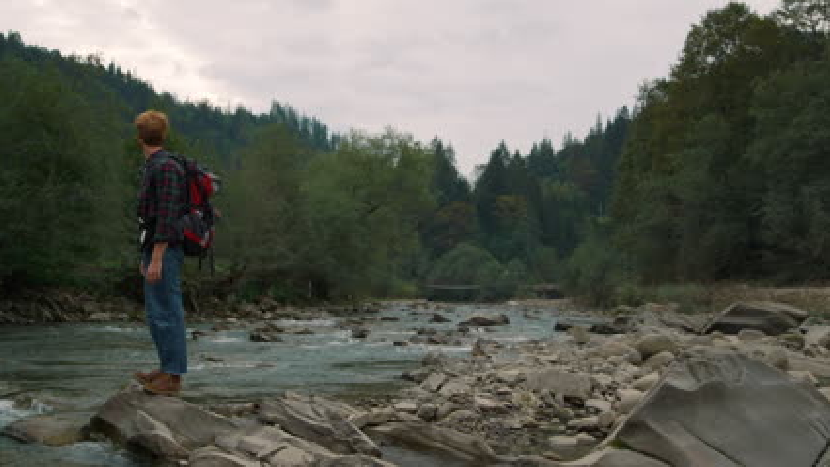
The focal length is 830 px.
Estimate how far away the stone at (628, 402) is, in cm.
938.3
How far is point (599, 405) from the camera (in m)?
9.969
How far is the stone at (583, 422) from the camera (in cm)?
905.5
